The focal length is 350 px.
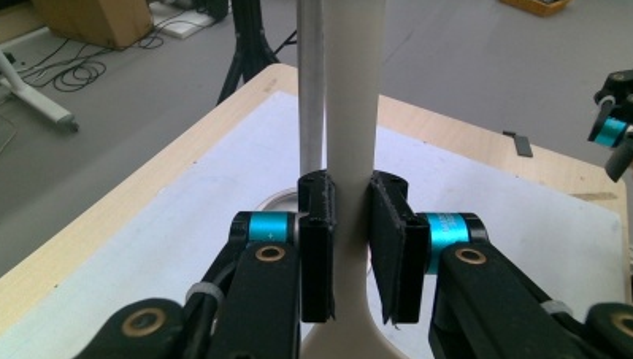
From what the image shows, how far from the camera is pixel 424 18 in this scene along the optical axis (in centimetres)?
229.2

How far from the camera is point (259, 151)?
475mm

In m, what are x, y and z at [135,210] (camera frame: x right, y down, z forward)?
(-0.220, 0.038, 0.417)

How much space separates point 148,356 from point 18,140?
1844 mm

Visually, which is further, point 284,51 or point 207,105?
point 284,51

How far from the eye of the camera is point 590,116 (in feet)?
5.306

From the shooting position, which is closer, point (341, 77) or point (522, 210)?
point (341, 77)

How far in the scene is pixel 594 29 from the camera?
2236mm

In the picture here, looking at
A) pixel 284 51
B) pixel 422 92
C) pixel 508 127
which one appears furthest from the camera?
pixel 284 51

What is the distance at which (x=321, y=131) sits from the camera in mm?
256

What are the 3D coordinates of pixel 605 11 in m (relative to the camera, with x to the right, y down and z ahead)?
(2.022, -1.173, 2.418)

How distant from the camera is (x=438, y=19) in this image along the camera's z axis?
227.2 cm

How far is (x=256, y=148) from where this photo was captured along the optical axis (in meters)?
0.479

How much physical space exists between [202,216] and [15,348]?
198 millimetres

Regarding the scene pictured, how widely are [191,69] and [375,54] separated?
75.95 inches

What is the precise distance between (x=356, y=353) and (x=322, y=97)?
160mm

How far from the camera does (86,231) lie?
1.305 feet

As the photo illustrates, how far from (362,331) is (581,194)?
1.573ft

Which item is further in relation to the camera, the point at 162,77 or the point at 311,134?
the point at 162,77

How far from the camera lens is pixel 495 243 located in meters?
0.387

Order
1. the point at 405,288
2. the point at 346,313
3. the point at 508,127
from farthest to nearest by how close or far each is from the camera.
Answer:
1. the point at 508,127
2. the point at 346,313
3. the point at 405,288

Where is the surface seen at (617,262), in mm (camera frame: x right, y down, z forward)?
(331, 92, 375)

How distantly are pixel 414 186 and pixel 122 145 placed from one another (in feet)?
4.444
